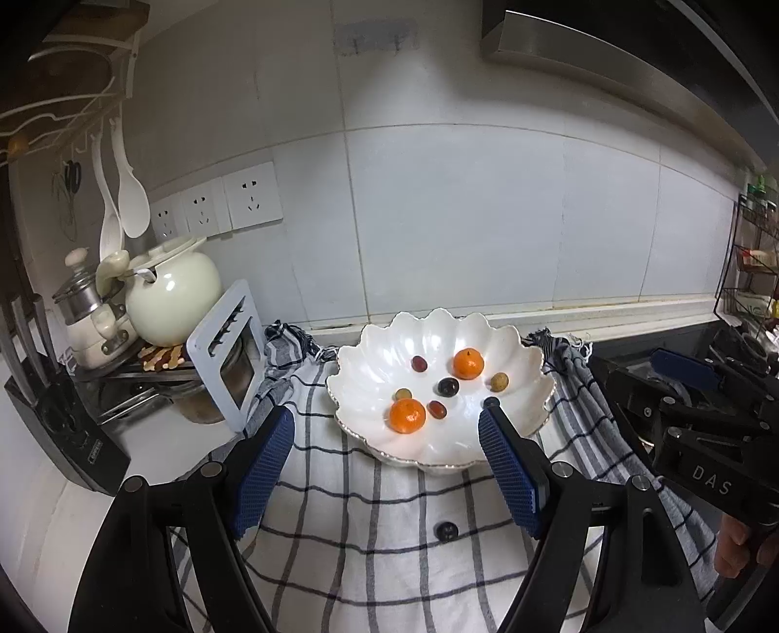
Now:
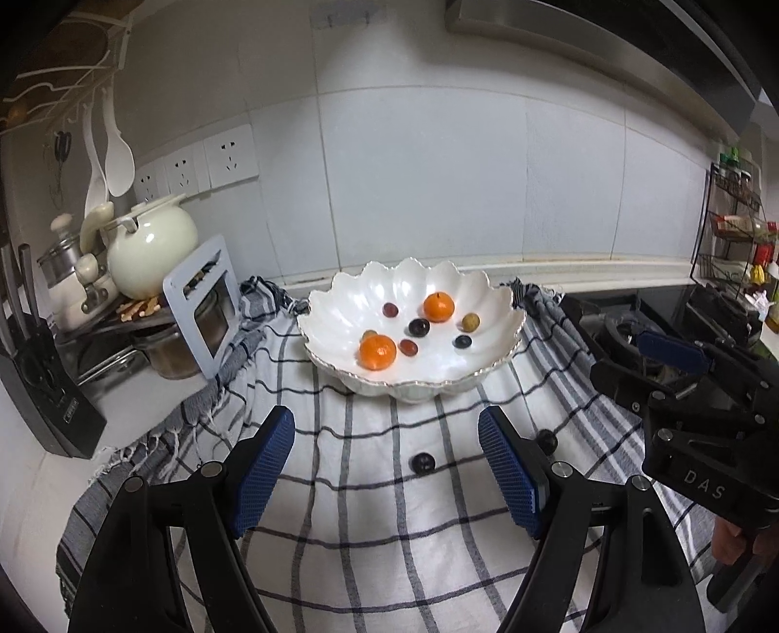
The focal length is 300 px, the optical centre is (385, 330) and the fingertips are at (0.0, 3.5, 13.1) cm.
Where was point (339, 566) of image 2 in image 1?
[366, 621]
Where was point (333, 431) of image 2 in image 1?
[362, 496]
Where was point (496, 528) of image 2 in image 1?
[508, 589]
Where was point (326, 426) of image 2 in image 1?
[356, 493]
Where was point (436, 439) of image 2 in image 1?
[460, 507]
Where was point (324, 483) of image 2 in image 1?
[354, 549]
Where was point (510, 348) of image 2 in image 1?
[538, 420]
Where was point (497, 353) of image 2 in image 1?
[524, 421]
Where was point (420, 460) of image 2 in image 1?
[445, 530]
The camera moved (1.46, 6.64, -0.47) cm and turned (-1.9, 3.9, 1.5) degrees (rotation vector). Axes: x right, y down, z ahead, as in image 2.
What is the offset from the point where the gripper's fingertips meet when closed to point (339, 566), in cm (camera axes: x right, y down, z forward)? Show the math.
In image 1: (366, 621)
Lens distortion: too large to triangulate
Depth ≈ 18.6 cm
Right of the camera ≈ -3.8 cm
Down from the camera ≈ 19.2 cm
Offset = (right, down, depth) - fingertips = (-3.8, 19.2, 18.6) - (0.0, 3.5, 13.1) = (-3.8, 15.7, 5.5) cm
Between the fingers? no
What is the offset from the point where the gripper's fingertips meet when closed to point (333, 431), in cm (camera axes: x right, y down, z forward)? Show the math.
In image 1: (362, 496)
Lens distortion: too large to triangulate
Depth ≈ 29.4 cm
Right of the camera ≈ -5.4 cm
Down from the camera ≈ 10.4 cm
Offset = (right, down, depth) - fingertips = (-5.4, 10.4, 29.4) - (0.0, 3.5, 13.1) = (-5.4, 6.9, 16.3) cm
Between the fingers? no
